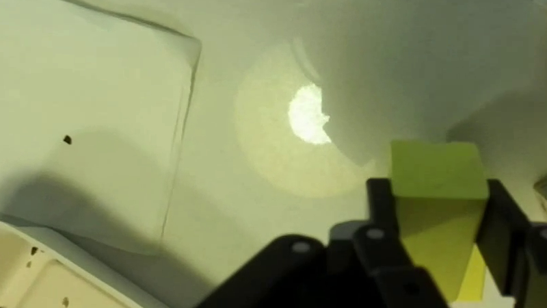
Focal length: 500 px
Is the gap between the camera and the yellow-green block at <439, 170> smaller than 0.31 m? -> yes
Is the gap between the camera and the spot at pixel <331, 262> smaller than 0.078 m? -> no
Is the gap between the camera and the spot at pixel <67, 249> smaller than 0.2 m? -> no
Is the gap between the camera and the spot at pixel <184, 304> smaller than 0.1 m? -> no
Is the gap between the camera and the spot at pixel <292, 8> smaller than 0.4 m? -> yes
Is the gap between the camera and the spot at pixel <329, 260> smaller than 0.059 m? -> no
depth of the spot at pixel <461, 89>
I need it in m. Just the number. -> 0.241
